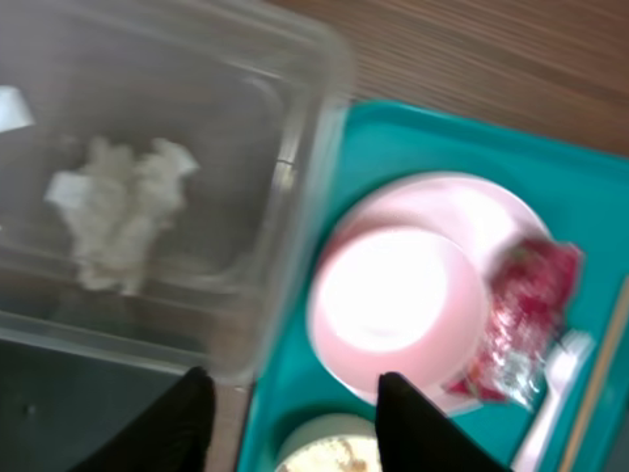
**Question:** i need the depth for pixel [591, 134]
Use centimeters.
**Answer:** 32.5 cm.

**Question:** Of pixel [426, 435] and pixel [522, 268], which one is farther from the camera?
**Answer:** Pixel [522, 268].

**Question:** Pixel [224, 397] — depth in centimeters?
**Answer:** 33.3 cm.

